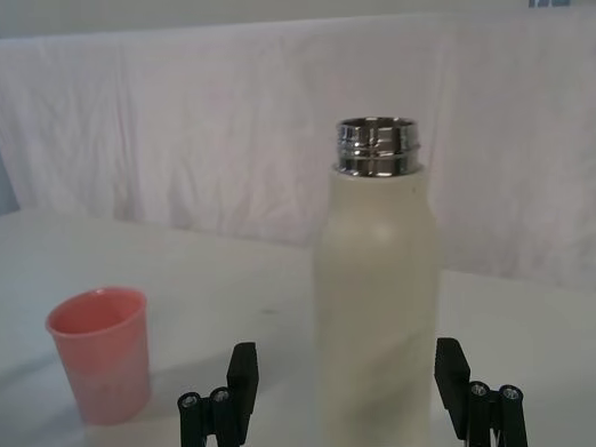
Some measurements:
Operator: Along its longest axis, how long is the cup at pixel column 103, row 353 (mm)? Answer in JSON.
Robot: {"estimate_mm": 101}
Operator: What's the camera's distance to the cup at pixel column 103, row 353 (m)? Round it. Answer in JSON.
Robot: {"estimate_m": 0.31}
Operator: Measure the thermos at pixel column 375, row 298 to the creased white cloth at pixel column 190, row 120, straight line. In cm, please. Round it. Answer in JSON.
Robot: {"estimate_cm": 60}
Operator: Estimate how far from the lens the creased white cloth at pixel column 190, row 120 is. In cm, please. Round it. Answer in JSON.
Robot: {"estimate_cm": 72}
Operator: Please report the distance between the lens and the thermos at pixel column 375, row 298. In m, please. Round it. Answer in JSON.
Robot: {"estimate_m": 0.21}
